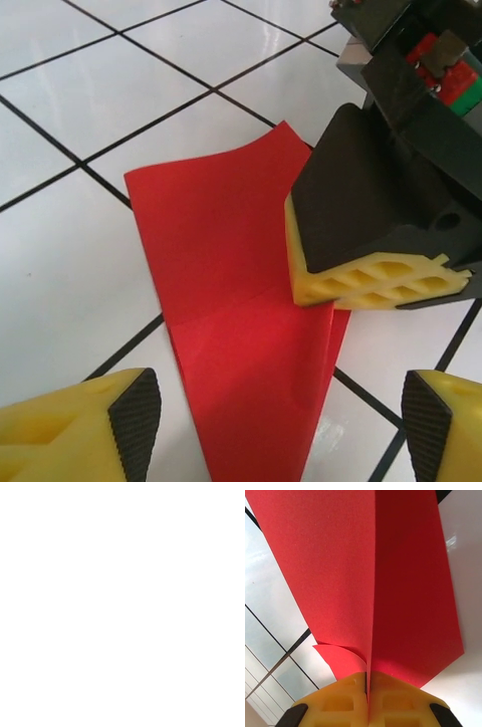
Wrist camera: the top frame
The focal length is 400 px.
Is the red paper @ x=222, y=291 further left than the gripper is? Answer yes or no.
Answer: yes
What's the forward offset of the red paper @ x=222, y=291 from the fingertips along the tool axis in millimetres?
Answer: 78 millimetres
